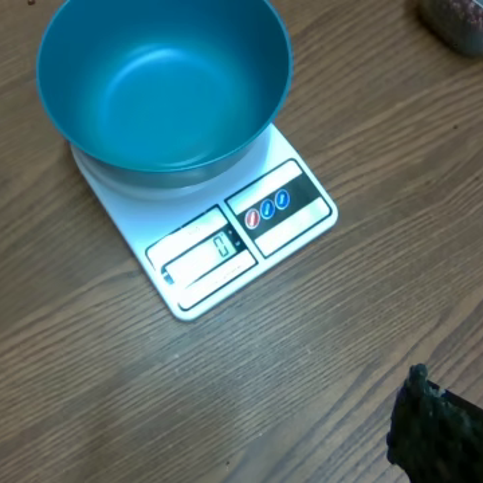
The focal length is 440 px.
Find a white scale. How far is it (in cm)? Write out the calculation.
Location: (211, 232)
Edges: (126, 238), (282, 134)
Apparent size = sqrt((282 - 126)**2 + (238 - 134)**2) = 187 px
Actual size ~ 15.0 cm
Distance from the camera = focal length * actual size / apparent size = 440 * 15.0 / 187 = 35.3 cm
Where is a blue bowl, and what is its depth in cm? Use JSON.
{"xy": [163, 71], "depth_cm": 34.9}
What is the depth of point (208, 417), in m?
0.309
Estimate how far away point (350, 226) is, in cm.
35.2
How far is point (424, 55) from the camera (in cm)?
40.3
